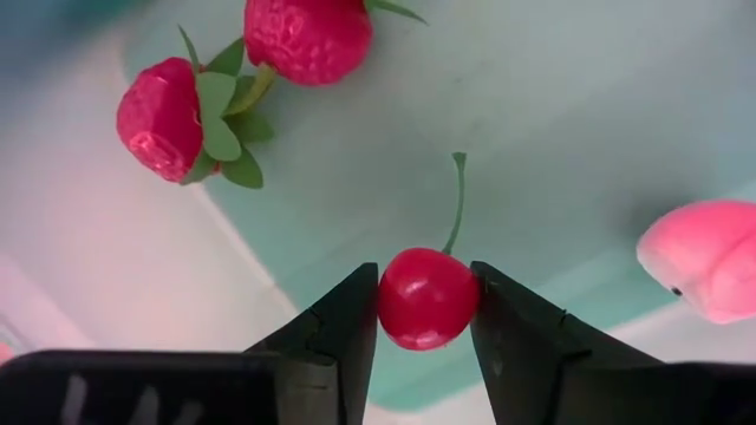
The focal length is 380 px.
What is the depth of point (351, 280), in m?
0.091
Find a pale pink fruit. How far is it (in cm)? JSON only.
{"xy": [708, 260], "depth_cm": 10.2}
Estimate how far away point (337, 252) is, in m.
0.134
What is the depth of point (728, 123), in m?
0.111
